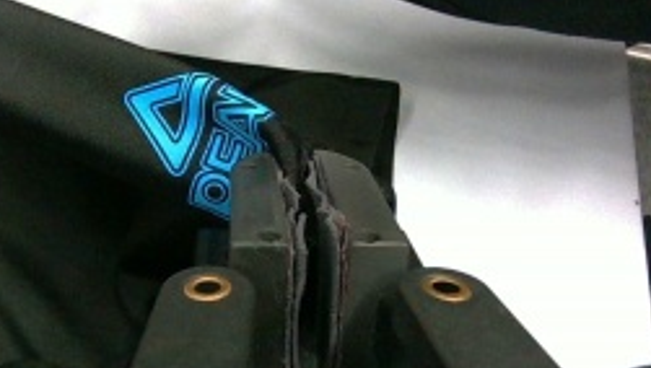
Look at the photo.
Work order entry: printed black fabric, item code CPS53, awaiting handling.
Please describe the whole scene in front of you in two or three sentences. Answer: My dark gripper jaws reach up from the bottom of the view, with a brass-coloured ring on each side. Beyond them is black fabric with a shiny blue logo and lettering, partly hidden by the gripper. A pale, silvery-white surface fills much of the right side.
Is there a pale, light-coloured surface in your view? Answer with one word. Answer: Yes
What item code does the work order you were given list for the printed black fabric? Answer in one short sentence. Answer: The item code listed is CPS53.
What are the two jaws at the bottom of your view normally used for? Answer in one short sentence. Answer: They are used to grip and hold objects.
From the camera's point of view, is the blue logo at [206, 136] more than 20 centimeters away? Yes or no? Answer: No.
